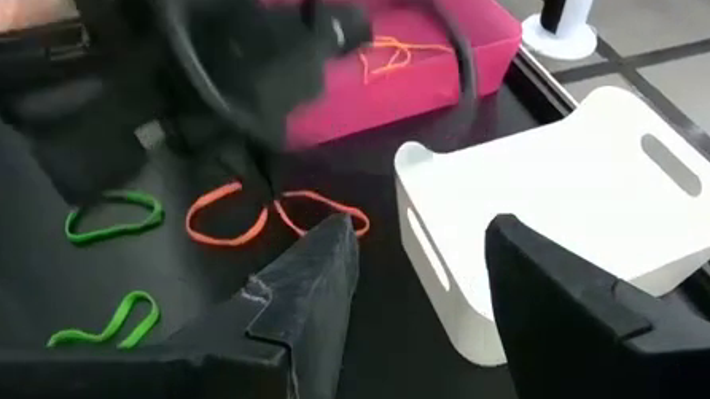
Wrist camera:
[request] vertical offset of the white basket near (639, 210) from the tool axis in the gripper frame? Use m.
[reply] 0.119 down
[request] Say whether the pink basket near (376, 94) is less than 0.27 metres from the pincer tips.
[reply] No.
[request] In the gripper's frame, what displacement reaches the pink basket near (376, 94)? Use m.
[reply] 0.014 left, 0.052 down, 0.328 forward
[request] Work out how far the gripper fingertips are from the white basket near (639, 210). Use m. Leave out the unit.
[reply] 0.328
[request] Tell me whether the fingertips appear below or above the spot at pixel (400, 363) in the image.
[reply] Above.
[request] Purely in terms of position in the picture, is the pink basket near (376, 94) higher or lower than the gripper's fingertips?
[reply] Higher.
